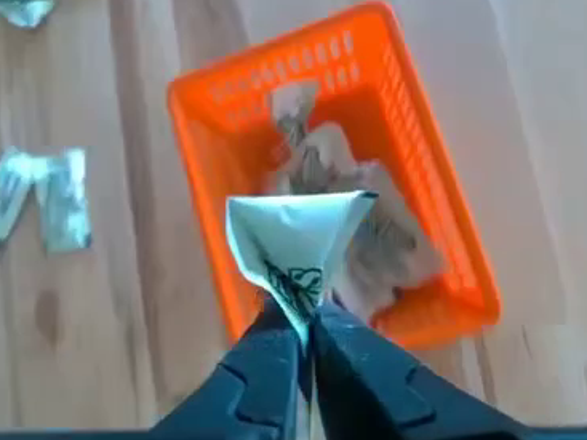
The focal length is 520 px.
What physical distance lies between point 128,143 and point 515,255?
0.228 metres

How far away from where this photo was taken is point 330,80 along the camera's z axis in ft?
0.921

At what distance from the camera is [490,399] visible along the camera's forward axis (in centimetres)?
26.0

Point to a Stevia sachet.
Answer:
(298, 242)

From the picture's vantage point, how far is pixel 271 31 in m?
0.309

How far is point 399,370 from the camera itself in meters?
0.074

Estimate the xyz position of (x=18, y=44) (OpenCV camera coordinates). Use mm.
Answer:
(-187, -120, 341)

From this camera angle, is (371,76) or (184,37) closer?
(371,76)

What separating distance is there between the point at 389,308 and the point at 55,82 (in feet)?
0.834

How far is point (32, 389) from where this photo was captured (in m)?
0.303

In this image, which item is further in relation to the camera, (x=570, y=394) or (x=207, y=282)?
(x=207, y=282)

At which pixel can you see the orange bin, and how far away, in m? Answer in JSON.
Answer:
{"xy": [451, 268], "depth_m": 0.251}

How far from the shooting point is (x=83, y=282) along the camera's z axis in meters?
0.308

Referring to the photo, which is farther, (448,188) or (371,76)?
(371,76)

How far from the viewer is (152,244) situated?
30.3cm

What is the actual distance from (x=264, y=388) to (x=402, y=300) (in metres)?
0.208

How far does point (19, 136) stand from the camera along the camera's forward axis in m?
0.330

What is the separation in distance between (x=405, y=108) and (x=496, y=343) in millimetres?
124

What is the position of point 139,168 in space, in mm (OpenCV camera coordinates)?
(-94, -31, 312)
